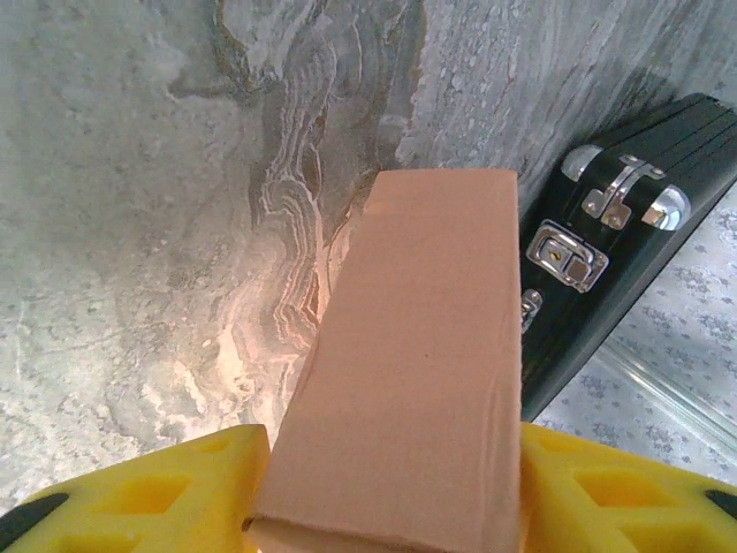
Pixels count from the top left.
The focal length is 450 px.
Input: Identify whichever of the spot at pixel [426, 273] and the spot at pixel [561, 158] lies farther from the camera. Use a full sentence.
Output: Of the two, the spot at pixel [426, 273] and the spot at pixel [561, 158], the farther is the spot at pixel [561, 158].
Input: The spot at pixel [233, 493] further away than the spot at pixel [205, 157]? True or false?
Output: False.
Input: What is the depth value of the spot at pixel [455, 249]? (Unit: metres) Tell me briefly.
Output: The depth of the spot at pixel [455, 249] is 0.102 m.
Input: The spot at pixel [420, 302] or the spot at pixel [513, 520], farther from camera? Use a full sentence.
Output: Between the spot at pixel [420, 302] and the spot at pixel [513, 520], the object deeper in the scene is the spot at pixel [420, 302].
